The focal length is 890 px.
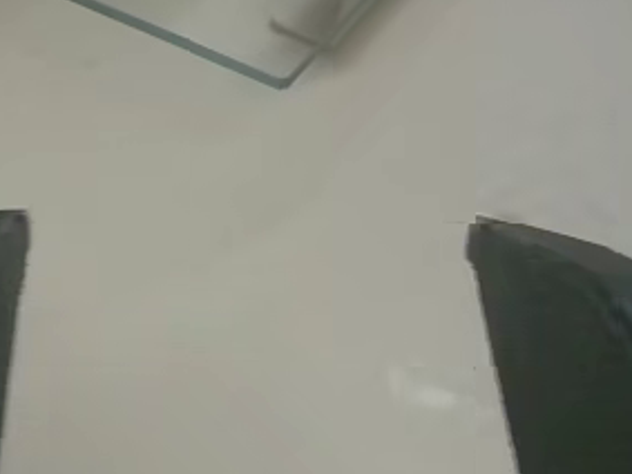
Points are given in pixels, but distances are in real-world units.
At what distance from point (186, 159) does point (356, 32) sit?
0.068 metres

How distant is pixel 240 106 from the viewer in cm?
22.4

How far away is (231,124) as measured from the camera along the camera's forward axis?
21.9cm

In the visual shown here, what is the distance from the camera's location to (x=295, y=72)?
234mm

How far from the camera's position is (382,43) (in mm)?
245

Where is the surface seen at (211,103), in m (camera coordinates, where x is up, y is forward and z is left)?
(0.034, 0.223, 0.027)

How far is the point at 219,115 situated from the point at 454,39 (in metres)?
0.072

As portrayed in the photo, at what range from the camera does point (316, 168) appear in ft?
0.695

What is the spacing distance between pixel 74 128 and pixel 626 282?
16.1 centimetres

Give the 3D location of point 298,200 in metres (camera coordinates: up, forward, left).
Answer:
(0.009, 0.205, 0.005)

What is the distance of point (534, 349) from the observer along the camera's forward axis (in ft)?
0.286

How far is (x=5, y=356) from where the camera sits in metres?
0.082

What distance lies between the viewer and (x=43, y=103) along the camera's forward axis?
0.218 meters

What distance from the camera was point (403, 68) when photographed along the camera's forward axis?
23.9cm

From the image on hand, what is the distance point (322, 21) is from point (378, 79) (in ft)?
0.089

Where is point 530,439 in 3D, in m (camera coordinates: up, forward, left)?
(-0.019, 0.086, -0.019)
